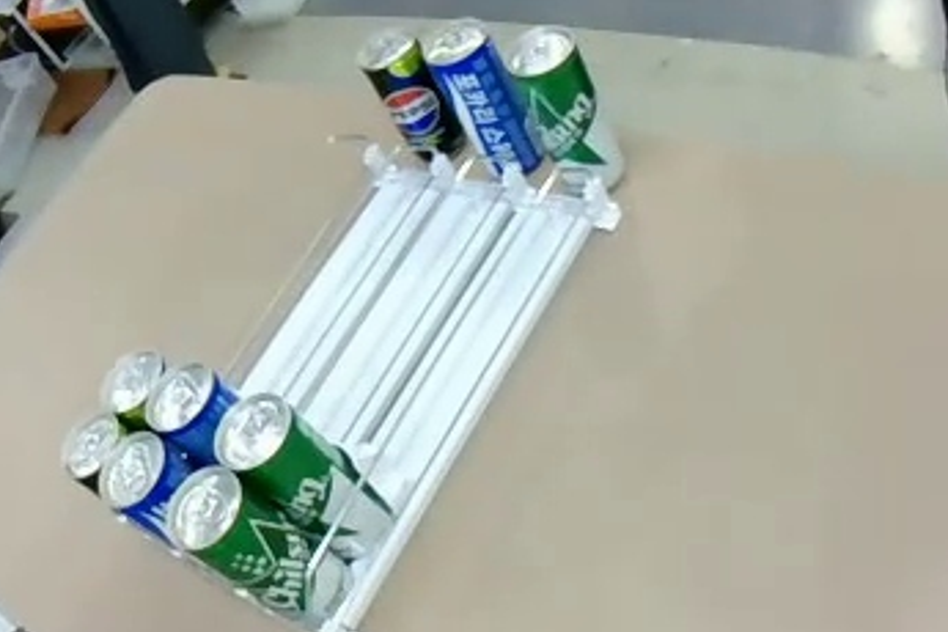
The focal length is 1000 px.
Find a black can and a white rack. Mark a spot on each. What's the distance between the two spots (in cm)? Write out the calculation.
Black can: pixel (391, 59), depth ≈ 76.5 cm
White rack: pixel (405, 333), depth ≈ 75.3 cm
Gap across the image ≈ 22.2 cm
Depth gap = 76.5 − 75.3 = 1.2 cm
Straight-line distance = √(gap across the image² + depth gap²) = √(22.2² + 1.2²) = 22.2 cm
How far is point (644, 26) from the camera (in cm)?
227.0
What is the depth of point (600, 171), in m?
0.728
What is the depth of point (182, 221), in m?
0.963
